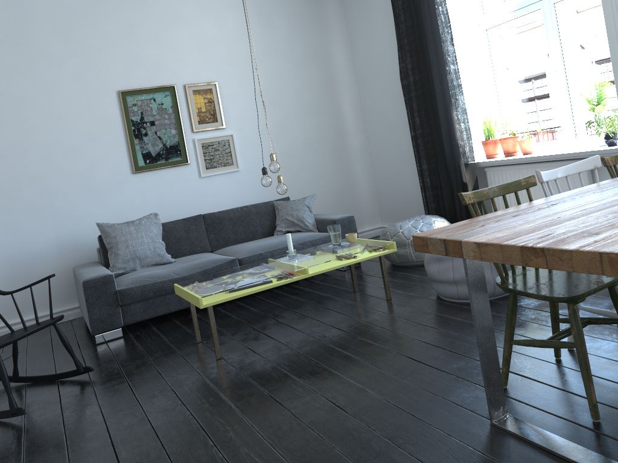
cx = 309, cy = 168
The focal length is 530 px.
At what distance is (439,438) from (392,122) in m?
4.31

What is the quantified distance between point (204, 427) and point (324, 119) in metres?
4.27

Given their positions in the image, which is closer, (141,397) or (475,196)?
(475,196)

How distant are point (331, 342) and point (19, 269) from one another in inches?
122

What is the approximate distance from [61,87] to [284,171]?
2.37 m

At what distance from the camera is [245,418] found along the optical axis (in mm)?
2315

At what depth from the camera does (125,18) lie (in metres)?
5.21

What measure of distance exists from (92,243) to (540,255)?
437 cm

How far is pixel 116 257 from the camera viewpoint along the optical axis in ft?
14.4

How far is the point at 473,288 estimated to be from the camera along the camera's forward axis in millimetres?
1921

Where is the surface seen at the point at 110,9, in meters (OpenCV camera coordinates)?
(-1.92, -1.53, 5.15)

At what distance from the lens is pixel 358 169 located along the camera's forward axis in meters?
6.34

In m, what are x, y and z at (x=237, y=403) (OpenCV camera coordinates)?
(-0.33, 1.10, 2.49)

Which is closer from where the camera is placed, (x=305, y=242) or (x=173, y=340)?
(x=173, y=340)

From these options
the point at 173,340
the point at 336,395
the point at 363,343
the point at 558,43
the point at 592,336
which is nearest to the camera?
the point at 336,395

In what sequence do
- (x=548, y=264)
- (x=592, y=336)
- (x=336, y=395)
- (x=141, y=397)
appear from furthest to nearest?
(x=141, y=397) → (x=592, y=336) → (x=336, y=395) → (x=548, y=264)

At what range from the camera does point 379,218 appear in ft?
21.1

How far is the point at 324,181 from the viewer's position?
20.1 ft

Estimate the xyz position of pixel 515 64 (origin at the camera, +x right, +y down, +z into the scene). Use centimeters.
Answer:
(193, -96, 495)

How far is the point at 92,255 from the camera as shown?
493 cm

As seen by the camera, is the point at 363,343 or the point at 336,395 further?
the point at 363,343

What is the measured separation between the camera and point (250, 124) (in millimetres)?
5739

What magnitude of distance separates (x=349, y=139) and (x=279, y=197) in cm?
114
